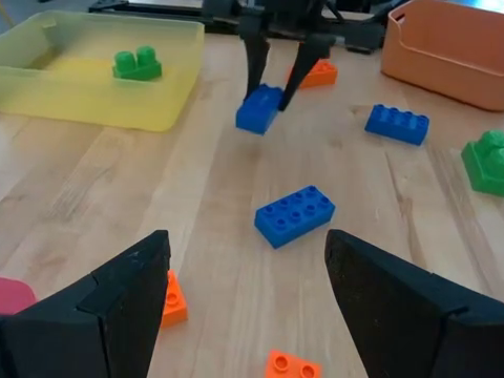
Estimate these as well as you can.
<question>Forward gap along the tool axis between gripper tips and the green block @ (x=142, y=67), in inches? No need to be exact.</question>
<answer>16</answer>
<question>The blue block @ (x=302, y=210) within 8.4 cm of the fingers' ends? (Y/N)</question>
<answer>N.</answer>
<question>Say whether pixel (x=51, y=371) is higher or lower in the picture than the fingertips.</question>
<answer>Lower.</answer>
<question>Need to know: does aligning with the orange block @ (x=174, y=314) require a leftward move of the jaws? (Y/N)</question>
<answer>Y.</answer>
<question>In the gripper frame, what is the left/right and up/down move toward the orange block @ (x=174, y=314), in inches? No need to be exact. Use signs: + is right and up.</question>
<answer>-2, -4</answer>
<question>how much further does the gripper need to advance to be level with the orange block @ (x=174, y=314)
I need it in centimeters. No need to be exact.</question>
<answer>9</answer>
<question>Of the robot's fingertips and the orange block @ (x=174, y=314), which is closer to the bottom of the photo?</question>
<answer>The orange block @ (x=174, y=314).</answer>
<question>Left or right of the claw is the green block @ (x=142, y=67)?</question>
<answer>left</answer>
